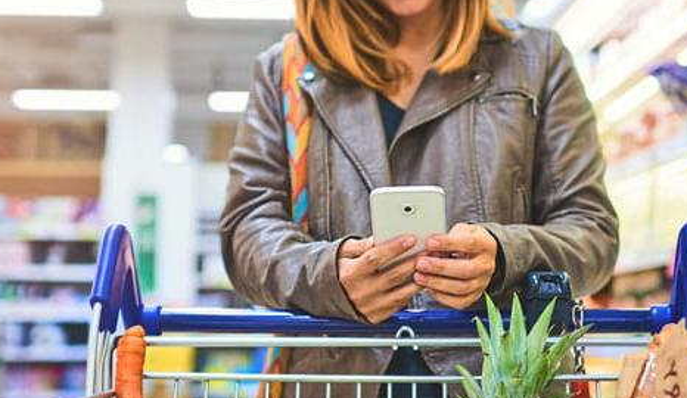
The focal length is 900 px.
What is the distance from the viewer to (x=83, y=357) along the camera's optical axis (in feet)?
28.2

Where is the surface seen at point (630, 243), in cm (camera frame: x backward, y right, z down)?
(-385, 124, 19)

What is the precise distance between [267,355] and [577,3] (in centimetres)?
348

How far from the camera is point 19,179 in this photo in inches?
510

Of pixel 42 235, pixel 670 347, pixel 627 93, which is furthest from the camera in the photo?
pixel 42 235

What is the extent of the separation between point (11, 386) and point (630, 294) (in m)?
6.55

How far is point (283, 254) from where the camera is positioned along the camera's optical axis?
1.20 metres

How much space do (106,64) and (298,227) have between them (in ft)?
37.7

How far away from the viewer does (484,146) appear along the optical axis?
1.34 m

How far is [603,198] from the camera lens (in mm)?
1313

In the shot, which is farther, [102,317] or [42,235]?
[42,235]

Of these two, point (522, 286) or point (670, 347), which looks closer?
point (670, 347)

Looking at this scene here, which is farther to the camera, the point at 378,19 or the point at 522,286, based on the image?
the point at 378,19

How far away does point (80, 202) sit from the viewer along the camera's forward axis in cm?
908

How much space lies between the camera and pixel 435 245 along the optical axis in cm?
104

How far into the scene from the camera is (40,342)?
857 cm

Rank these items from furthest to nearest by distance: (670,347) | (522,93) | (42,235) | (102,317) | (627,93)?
(42,235), (627,93), (522,93), (102,317), (670,347)

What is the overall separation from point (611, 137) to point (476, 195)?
10.1ft

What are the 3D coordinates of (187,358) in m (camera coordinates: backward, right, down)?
(-6.75, -1.15, 1.19)

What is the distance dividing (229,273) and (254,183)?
140 mm

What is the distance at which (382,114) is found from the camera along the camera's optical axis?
1.40m

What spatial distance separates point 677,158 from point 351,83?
2111mm

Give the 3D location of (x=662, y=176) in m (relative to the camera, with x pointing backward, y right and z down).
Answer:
(-3.57, 1.28, -0.09)
